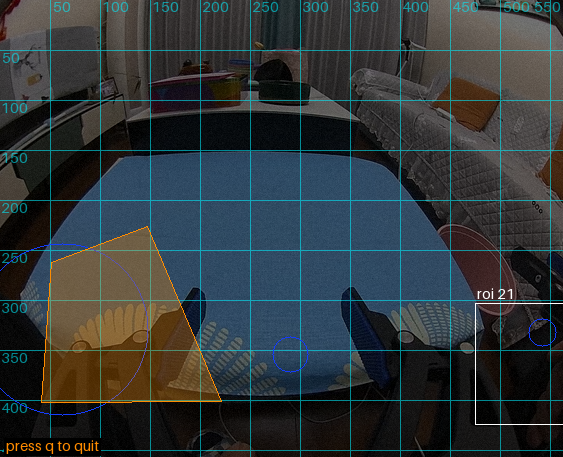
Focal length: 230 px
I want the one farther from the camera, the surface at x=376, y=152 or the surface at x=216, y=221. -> the surface at x=376, y=152
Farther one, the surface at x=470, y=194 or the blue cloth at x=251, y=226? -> the surface at x=470, y=194
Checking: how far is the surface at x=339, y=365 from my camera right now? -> about 18.9 centimeters
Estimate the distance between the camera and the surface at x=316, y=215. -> about 36.0 centimeters
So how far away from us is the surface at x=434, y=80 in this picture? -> about 143.0 centimeters
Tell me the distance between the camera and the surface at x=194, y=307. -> about 9.8 centimeters
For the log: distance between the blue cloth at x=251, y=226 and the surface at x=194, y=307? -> about 23.4 centimeters
